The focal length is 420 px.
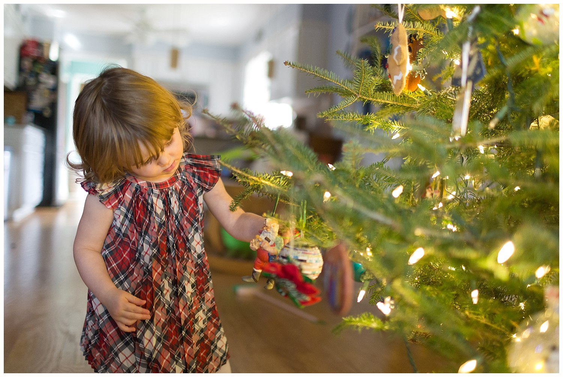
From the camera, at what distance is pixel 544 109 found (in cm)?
53

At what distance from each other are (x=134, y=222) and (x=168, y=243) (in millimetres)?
74

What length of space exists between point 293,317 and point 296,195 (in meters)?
1.24

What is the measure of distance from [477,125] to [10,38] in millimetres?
4626

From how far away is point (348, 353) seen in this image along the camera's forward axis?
1.29 metres

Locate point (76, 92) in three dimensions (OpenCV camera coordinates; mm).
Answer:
(-3366, -1577, 6914)

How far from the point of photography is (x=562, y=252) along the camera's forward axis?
455 mm

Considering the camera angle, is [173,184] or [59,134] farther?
[59,134]

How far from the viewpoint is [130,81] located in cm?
73

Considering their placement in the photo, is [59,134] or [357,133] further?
[59,134]

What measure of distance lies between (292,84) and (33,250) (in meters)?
3.17

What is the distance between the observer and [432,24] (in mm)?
739

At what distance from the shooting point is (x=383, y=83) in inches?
29.1

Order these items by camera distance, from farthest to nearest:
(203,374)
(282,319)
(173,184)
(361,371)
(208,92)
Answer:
1. (208,92)
2. (282,319)
3. (361,371)
4. (173,184)
5. (203,374)

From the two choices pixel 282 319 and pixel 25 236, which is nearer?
pixel 282 319

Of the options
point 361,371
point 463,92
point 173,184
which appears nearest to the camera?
point 463,92

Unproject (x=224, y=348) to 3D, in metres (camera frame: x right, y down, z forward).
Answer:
(-0.12, 0.34, 0.90)

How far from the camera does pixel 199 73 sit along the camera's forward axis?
7.12 meters

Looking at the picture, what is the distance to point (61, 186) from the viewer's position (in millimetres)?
5668

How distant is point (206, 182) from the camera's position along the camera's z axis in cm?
86

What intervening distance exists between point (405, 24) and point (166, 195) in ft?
1.71

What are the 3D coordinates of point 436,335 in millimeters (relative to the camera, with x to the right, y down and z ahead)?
(193, 183, 525)

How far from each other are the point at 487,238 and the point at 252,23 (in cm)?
619
